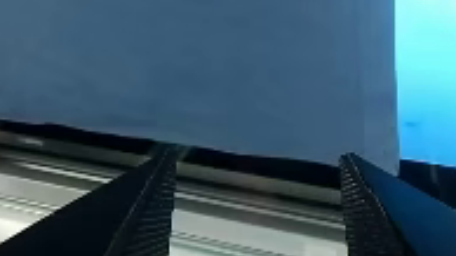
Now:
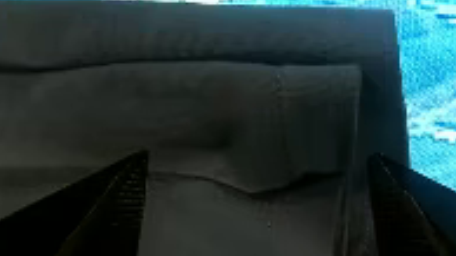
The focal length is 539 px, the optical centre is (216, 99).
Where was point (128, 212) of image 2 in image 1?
on the gripper
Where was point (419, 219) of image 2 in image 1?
on the gripper
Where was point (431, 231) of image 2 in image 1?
on the gripper
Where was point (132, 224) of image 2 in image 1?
on the gripper
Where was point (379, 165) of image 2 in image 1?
on the gripper
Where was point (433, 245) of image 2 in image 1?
on the gripper
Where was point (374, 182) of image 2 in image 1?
on the gripper
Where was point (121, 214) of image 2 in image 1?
on the gripper
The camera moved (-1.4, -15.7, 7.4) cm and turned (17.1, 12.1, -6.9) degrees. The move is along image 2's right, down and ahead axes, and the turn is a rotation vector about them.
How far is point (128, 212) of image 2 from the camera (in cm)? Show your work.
Match in image 1: it moves with the camera, so can't triangulate
Depth by eye ≈ 14.0 cm
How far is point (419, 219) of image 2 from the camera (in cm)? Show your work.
Match in image 1: it moves with the camera, so can't triangulate
Depth by eye ≈ 12.4 cm
